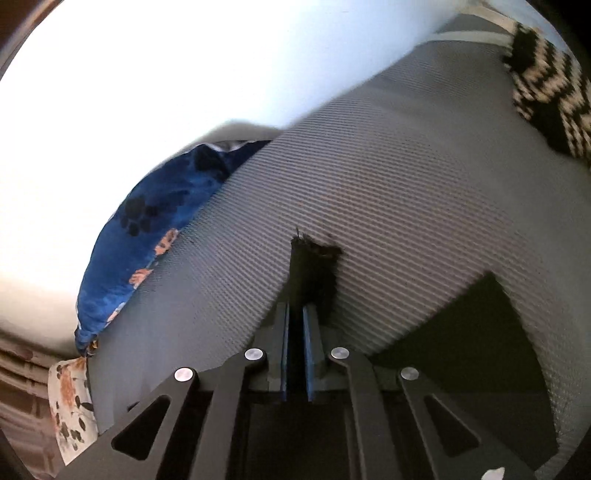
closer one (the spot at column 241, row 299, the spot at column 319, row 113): spot at column 241, row 299
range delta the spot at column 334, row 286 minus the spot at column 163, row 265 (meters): -0.16
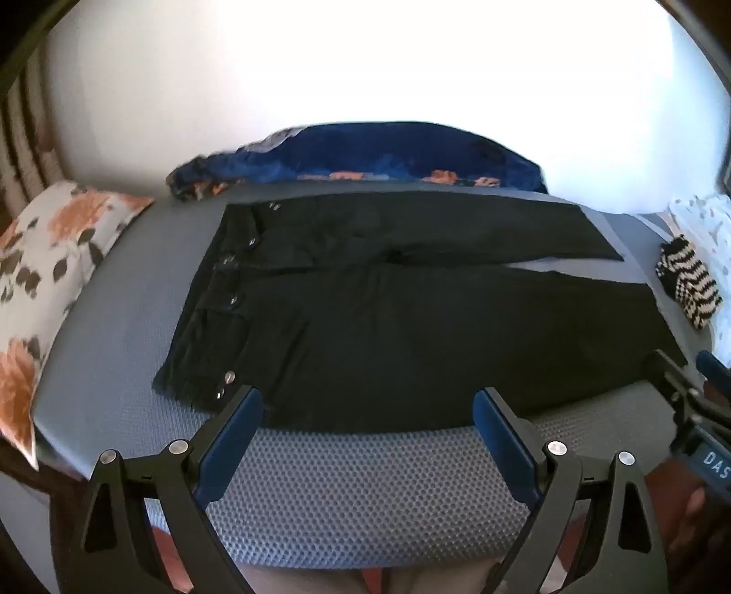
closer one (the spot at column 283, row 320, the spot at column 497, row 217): spot at column 283, row 320
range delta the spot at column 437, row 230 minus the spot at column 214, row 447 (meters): 0.33
